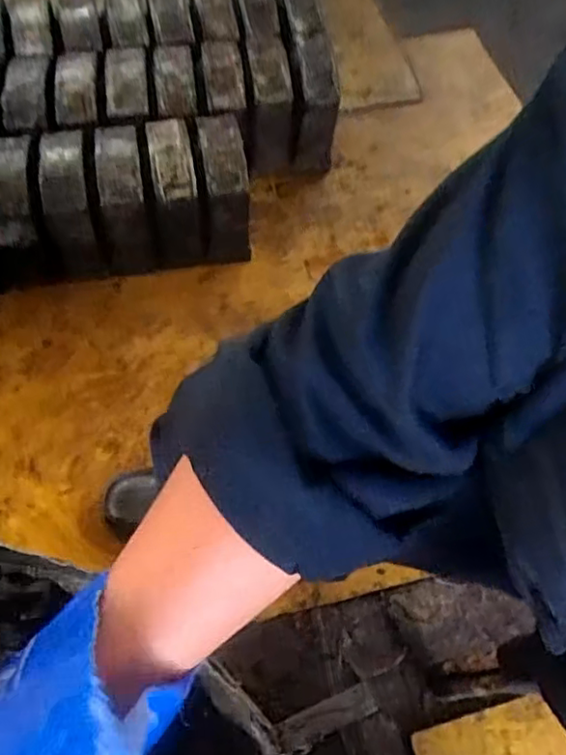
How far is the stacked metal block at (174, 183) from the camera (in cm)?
94.5
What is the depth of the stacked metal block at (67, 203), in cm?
94.8
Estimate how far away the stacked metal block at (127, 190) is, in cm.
96.1
